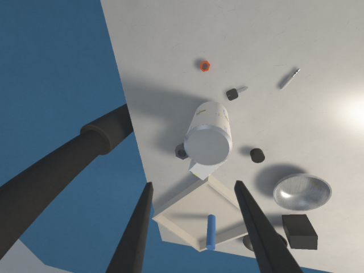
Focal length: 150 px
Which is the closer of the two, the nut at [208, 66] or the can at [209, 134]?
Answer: the can
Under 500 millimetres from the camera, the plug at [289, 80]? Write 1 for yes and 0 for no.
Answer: 1
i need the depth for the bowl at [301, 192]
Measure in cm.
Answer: 34.5 centimetres
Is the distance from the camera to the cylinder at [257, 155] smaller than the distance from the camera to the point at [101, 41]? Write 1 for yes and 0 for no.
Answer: 1
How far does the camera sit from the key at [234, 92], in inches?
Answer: 10.9 inches
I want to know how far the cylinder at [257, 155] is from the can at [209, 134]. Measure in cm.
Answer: 16.6 centimetres
